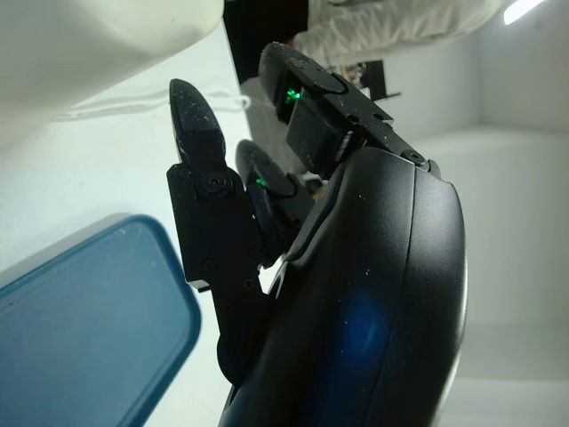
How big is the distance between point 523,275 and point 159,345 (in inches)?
150.90

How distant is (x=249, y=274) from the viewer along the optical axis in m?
0.072

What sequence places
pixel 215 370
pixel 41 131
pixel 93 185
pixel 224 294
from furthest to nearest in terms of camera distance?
pixel 215 370 → pixel 93 185 → pixel 41 131 → pixel 224 294

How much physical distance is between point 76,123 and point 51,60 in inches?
6.16

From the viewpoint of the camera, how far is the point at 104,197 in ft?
0.770

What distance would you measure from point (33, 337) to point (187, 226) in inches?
7.34

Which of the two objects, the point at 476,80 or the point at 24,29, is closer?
the point at 24,29

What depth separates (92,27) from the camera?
0.079 m

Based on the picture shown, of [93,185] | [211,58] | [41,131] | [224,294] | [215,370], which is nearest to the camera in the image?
[224,294]

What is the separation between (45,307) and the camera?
7.17 inches

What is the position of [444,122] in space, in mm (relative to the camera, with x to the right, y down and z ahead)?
(1976, -1008, 3103)

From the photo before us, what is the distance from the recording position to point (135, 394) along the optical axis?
235 millimetres

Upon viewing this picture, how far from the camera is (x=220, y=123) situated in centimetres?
42.9

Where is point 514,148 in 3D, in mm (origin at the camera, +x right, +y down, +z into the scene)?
(2460, -622, 2700)

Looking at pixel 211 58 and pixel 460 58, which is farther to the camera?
pixel 460 58

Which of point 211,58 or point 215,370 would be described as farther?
point 211,58

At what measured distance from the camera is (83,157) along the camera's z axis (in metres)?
0.221

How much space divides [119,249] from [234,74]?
388 mm

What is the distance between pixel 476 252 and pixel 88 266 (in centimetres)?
360.5

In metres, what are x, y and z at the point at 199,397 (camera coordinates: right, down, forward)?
(-0.089, 0.222, 0.313)

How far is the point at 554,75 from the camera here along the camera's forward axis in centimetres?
242.2

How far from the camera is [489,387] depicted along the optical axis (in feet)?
9.054

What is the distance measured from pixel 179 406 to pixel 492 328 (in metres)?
3.902
